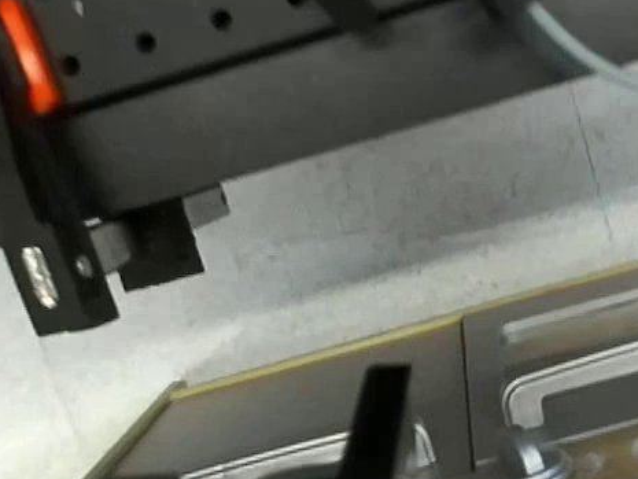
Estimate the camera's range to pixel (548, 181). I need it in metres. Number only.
1.051
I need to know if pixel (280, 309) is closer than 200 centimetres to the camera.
yes
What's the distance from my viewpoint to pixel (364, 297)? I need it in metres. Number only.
1.099
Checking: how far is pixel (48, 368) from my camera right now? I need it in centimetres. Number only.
115.1
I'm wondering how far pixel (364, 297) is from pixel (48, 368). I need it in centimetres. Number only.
34.4
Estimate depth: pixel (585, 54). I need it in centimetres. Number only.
28.2
